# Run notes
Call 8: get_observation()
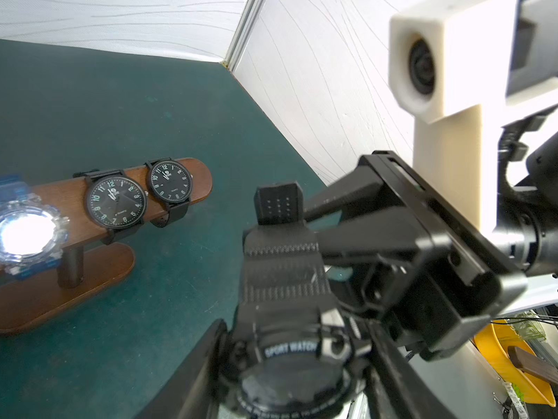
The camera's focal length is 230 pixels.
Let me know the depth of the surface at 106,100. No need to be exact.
42 cm

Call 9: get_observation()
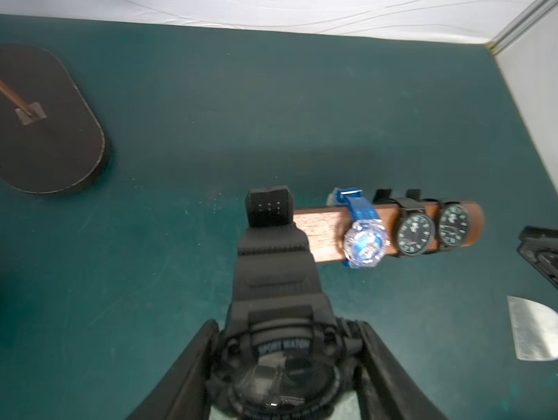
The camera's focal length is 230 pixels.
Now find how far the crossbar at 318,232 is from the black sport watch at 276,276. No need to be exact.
12 cm

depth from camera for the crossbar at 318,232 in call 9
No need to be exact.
20 cm

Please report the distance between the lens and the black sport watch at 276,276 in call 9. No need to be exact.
8 cm

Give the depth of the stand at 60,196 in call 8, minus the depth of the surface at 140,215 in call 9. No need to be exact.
-15 cm

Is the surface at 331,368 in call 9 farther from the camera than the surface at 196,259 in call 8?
no

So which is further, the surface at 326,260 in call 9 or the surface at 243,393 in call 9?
the surface at 326,260 in call 9

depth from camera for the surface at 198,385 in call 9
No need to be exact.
7 cm

